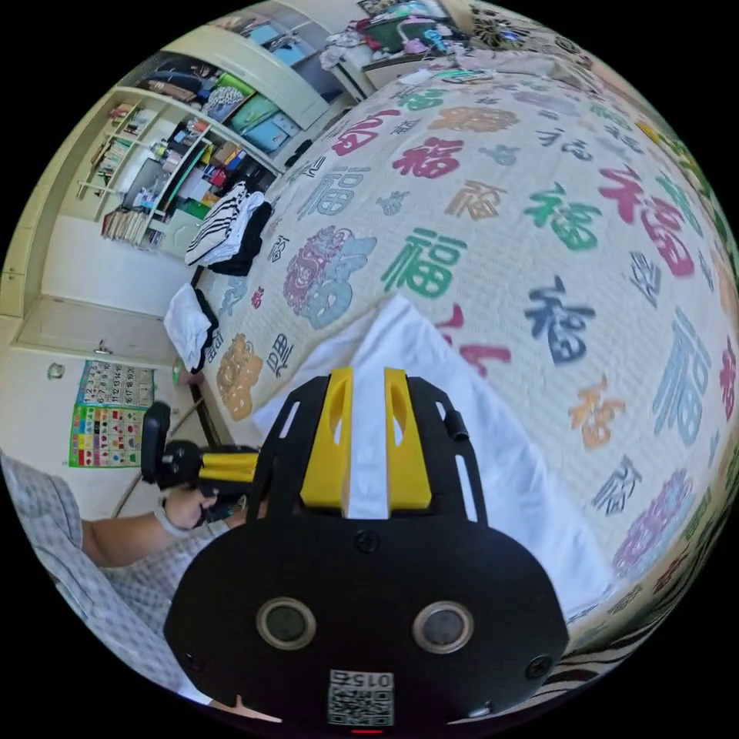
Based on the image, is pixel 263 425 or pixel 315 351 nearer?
pixel 315 351

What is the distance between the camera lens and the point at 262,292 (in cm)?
39.1

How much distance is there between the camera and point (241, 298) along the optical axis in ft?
1.450

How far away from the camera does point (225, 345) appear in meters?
0.457

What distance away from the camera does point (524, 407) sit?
175mm

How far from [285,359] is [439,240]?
0.940 ft

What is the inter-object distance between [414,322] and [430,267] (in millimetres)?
71

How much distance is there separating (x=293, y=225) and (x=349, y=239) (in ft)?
0.577

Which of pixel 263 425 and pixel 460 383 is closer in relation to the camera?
pixel 460 383

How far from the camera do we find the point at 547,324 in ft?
0.548

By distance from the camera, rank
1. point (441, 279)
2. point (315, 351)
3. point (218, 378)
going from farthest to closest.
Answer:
point (218, 378), point (315, 351), point (441, 279)

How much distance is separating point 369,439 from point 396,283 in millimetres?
193

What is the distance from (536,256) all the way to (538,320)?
0.075 m

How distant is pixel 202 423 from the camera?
52.61 inches

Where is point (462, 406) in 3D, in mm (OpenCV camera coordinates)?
(92, 33, 203)

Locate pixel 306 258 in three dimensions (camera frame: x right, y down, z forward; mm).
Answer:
(-112, -199, 336)

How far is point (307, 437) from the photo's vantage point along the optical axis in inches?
3.05

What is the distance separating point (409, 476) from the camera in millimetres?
65

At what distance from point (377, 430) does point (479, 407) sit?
11.8 cm

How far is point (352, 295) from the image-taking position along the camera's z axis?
28.2cm

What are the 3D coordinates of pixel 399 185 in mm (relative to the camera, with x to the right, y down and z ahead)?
(45, -297, 264)

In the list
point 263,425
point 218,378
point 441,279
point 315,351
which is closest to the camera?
point 441,279
